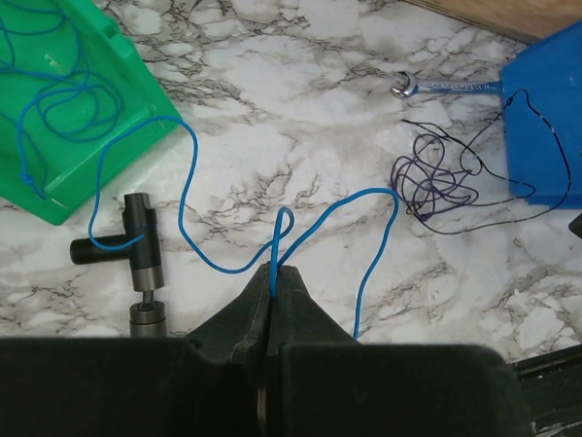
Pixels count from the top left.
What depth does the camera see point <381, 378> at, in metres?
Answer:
~0.032 m
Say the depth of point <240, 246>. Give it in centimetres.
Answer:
~32.7 cm
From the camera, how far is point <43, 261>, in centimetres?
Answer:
~29.6 cm
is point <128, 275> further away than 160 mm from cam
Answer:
yes
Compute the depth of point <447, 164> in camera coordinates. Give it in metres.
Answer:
~0.368 m
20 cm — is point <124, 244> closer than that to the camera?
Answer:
no
